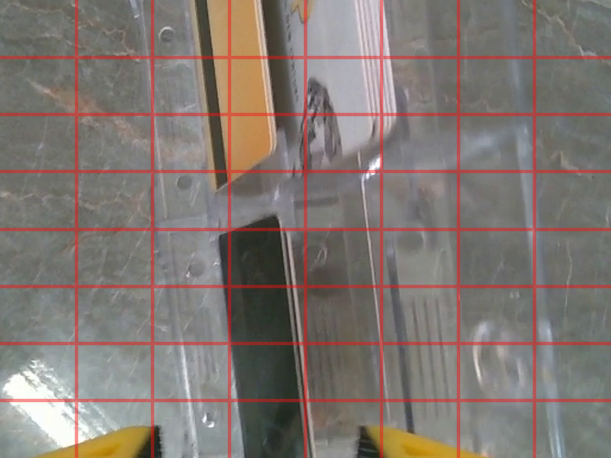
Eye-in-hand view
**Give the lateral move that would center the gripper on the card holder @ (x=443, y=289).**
That's 0.073m to the right.

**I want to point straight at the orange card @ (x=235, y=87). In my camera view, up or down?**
It has to go up to point at the orange card @ (x=235, y=87).

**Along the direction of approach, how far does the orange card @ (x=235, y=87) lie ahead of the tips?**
0.077m from the fingertips.

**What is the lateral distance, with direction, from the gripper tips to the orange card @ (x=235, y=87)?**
0.007m to the left, approximately.

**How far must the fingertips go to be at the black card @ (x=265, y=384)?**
Approximately 0.044m.

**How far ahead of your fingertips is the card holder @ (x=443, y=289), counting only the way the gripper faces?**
Still 0.094m.

